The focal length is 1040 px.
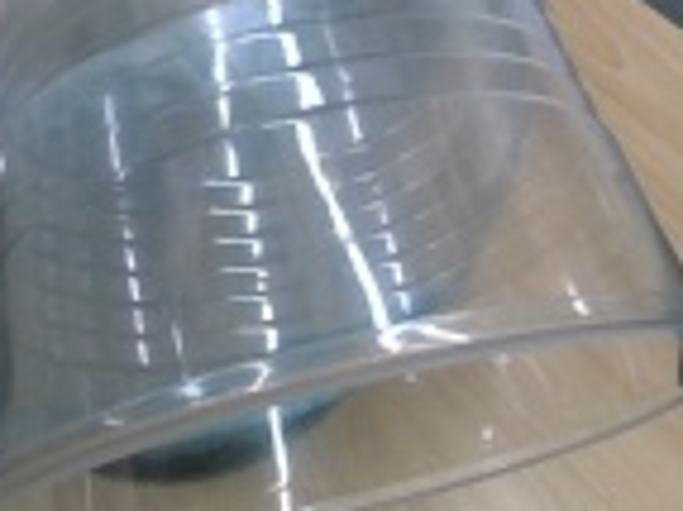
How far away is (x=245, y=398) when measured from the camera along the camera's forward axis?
0.071 meters

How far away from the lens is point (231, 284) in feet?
0.245

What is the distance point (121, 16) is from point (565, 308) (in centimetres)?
4.5

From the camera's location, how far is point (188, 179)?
0.079 metres

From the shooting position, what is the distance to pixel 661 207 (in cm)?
48.7

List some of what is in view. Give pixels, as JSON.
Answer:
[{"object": "clear plastic cup", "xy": [274, 107]}]

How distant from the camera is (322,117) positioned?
0.263 feet

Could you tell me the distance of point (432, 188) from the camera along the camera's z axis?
0.079 m

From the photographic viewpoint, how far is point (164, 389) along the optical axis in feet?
0.240

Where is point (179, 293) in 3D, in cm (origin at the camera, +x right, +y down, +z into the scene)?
(-1.2, 0.3, 7.6)

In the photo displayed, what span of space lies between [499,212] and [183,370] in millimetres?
26

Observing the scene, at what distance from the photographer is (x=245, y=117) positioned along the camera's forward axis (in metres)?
0.080

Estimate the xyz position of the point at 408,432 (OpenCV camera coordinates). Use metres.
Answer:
(0.007, 0.018, 0.110)
